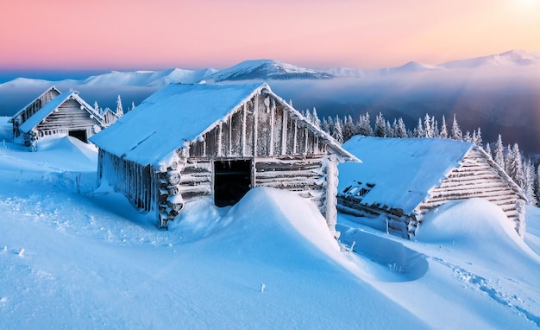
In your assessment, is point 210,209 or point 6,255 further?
point 210,209

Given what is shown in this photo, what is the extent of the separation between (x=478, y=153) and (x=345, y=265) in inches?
626

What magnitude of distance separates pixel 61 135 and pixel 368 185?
31461mm

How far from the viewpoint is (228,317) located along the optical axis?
704cm

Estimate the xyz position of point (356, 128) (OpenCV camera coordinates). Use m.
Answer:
(16.04, -6.78, 75.69)

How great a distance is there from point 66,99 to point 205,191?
3217 cm

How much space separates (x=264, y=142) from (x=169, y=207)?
401cm

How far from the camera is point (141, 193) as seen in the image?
1497 centimetres

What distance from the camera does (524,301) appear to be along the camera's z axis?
1141cm

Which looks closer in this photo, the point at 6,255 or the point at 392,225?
the point at 6,255

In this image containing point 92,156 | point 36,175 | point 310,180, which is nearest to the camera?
point 310,180

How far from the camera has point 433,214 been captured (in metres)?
20.9

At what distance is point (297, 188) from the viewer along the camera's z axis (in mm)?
15547

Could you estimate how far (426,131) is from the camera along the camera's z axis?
233ft

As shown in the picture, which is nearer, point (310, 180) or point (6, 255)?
point (6, 255)

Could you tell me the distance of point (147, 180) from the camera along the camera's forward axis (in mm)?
14367

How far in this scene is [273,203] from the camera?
1295cm

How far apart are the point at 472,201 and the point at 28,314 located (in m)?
21.2

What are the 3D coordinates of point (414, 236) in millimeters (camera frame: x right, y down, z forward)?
(7187, 3540, 20344)

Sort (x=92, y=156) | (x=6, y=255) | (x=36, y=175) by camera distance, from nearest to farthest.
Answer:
(x=6, y=255)
(x=36, y=175)
(x=92, y=156)

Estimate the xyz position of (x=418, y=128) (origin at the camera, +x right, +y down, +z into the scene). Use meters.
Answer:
(28.54, -7.03, 78.44)

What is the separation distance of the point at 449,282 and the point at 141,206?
1053cm

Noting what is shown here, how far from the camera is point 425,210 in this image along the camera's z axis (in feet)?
68.7
